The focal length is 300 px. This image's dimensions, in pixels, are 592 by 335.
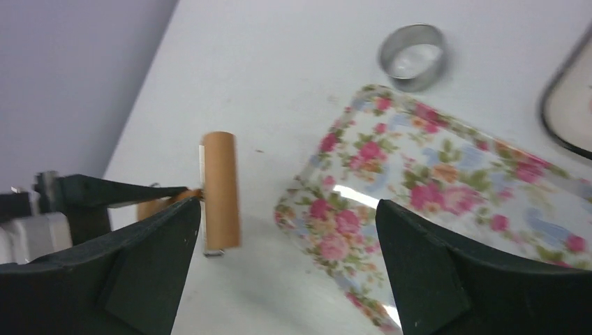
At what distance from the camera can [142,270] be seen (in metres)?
0.091

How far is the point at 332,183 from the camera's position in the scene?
374 millimetres

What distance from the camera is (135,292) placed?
87 millimetres

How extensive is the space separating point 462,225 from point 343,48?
0.274m

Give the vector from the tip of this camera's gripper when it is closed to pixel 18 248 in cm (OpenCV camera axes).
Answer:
(-15.5, 2.8, 2.2)

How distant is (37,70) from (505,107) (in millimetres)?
754

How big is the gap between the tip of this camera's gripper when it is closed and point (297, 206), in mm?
244

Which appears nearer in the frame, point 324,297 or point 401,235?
point 401,235

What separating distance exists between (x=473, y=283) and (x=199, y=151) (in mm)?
494

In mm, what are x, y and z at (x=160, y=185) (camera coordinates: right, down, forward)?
(-240, 33, 546)

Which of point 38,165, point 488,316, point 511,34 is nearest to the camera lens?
point 488,316

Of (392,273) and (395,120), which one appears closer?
(392,273)

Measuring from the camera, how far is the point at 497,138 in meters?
0.295

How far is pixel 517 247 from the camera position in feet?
0.869

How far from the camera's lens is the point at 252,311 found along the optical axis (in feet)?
1.257

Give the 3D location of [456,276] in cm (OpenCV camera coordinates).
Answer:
(4.2, 2.8, 7.7)

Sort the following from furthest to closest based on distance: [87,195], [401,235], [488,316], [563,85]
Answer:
[563,85]
[87,195]
[401,235]
[488,316]

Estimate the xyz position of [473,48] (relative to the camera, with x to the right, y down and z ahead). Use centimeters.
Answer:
(19.9, -13.1, 33.1)

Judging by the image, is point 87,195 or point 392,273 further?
point 87,195

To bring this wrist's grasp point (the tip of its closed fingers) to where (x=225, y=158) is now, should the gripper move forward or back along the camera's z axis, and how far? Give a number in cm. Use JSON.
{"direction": "forward", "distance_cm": 12.7}

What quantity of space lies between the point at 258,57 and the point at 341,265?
13.96 inches

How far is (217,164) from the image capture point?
0.896 ft

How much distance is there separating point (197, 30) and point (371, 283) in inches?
22.77

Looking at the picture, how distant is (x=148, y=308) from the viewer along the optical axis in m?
0.095

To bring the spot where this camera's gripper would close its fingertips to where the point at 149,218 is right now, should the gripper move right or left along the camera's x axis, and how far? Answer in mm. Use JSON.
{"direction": "left", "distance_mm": 50}

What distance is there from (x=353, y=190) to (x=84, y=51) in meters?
0.624

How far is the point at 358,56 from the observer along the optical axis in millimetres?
405
